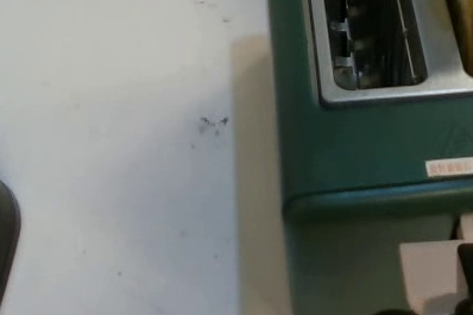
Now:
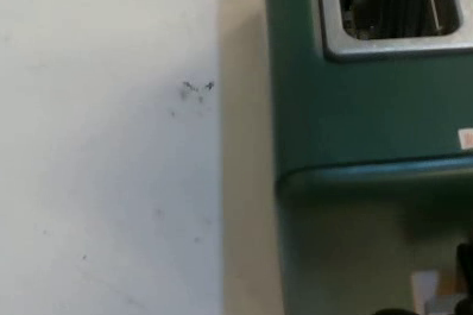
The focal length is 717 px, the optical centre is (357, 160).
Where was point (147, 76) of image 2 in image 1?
[170, 113]
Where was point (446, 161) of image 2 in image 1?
[416, 186]
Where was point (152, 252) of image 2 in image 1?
[177, 268]
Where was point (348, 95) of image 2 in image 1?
[339, 135]
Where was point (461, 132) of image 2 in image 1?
[428, 163]
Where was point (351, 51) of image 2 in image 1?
[341, 100]
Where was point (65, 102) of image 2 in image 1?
[99, 138]
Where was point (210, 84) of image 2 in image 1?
[225, 120]
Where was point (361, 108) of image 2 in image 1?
[349, 145]
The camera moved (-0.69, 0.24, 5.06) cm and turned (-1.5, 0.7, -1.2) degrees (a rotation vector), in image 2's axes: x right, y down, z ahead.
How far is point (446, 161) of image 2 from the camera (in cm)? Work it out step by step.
Same point in image 1: (416, 186)
Lens distortion: small
With the camera's turn undone = (416, 186) rotated by (1.5, -0.7, 1.2) degrees = (407, 168)
Disparity in x = 407 - 446 = -39 px
Pixels from centre = 407 - 357 = 50 px
Depth = (focal length * move right - pixels from centre * move ahead) / disparity = (717 * (-0.69) - 50 * 5.06) / (-39) = (-494.73 - 253) / (-39) = -747.73 / (-39) = 19.2 cm
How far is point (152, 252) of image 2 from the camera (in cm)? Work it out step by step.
Same point in image 1: (177, 268)
Lens distortion: small
With the camera's turn undone = (177, 268) rotated by (1.5, -0.7, 1.2) degrees = (166, 245)
Disparity in x = 166 - 152 = 14 px
Pixels from centre = 166 - 357 = -191 px
Depth = (focal length * move right - pixels from centre * move ahead) / disparity = (717 * (-0.69) - (-191) * 5.06) / 14 = (-494.73 - (-966.46)) / 14 = 471.73 / 14 = 33.7 cm
